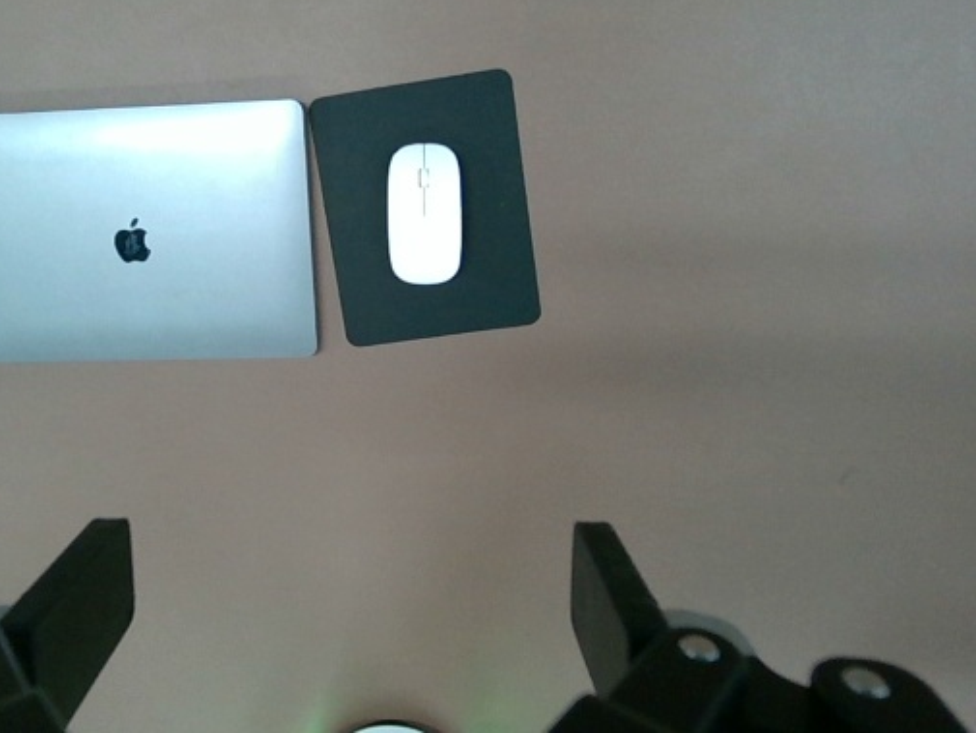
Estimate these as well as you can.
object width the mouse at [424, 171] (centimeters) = 6
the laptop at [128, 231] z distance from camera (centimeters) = 63
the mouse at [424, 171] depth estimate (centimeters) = 60
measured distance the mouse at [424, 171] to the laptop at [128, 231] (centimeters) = 25
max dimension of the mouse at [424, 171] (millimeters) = 112
